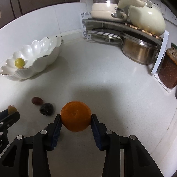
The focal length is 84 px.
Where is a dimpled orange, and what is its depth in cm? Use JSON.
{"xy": [75, 116], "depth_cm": 10.2}
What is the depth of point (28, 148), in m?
0.060
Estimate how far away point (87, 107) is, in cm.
11.3
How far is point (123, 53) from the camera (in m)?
0.281
